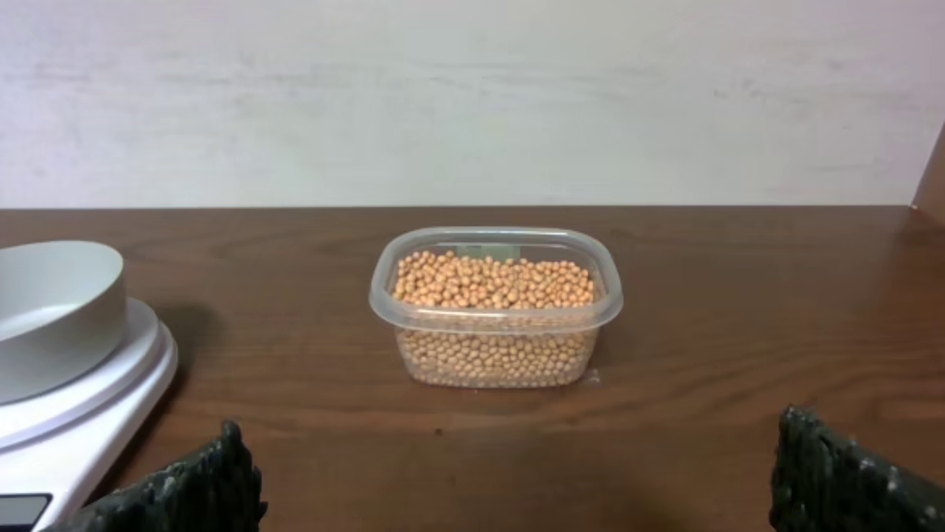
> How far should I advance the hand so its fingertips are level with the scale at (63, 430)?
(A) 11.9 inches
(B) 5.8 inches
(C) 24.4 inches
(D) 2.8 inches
(B)
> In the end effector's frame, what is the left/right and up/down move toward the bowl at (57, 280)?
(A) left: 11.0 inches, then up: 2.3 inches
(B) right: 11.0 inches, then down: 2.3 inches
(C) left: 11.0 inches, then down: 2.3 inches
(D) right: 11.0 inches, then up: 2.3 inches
(C)
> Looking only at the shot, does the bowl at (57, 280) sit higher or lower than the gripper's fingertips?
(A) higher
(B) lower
(A)
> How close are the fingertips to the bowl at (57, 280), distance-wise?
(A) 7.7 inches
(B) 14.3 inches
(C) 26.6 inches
(B)
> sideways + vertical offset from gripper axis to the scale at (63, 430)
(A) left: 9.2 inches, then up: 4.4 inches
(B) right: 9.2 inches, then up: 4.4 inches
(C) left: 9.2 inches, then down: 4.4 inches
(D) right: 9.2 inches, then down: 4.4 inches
(C)
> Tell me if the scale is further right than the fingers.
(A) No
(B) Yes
(A)
